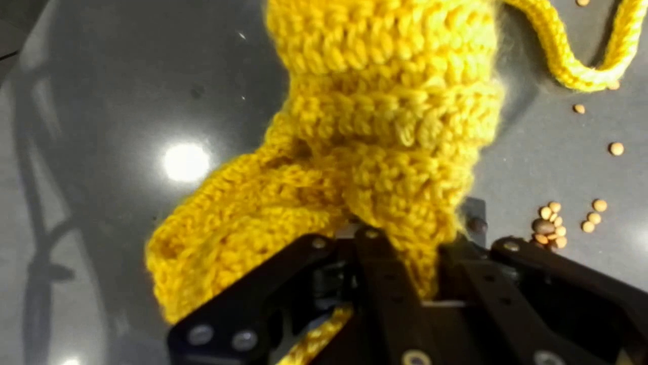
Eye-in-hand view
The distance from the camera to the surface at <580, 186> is 18.6 centimetres.
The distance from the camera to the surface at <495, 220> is 18.7 centimetres.
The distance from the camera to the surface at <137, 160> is 18.0 centimetres.
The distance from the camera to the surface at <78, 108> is 17.7 centimetres.
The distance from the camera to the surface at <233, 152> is 18.0 centimetres.
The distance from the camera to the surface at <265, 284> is 9.9 centimetres.
